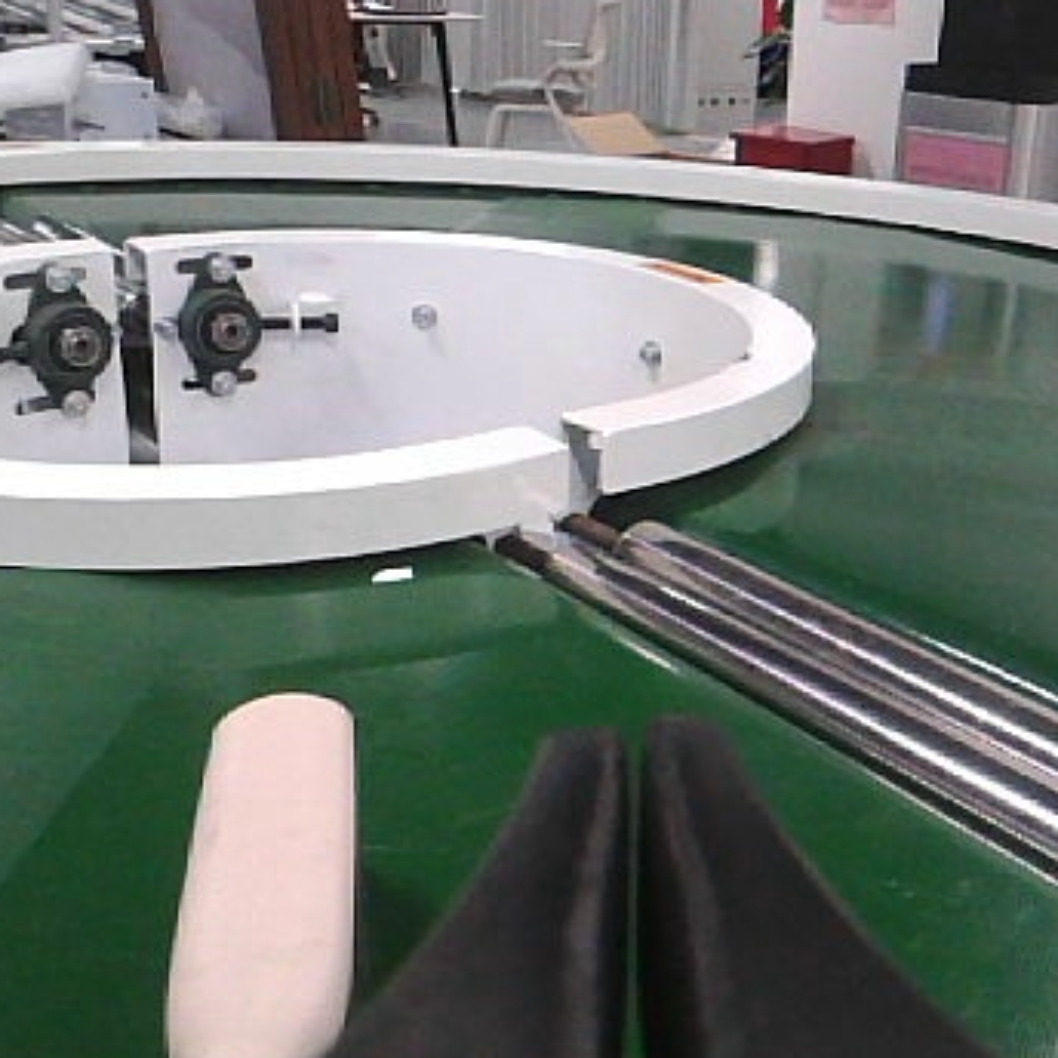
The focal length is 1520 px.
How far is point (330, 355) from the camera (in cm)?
117.0
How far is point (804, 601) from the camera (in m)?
0.637
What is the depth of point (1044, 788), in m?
0.498
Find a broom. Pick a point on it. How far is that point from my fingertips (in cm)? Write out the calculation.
Where the fingertips would meet: pixel (626, 832), depth ≈ 12.0 cm
Broom: pixel (269, 921), depth ≈ 32.2 cm
Forward = object depth − fingertip depth = 32.2 − 12.0 = 20.2 cm
Right of the fingertips ≈ -7.5 cm
Down from the fingertips ≈ 6.9 cm
Total distance = √(forward² + right² + down²) = √(20.2² + (-7.5)² + 6.9²) = 22.6 cm
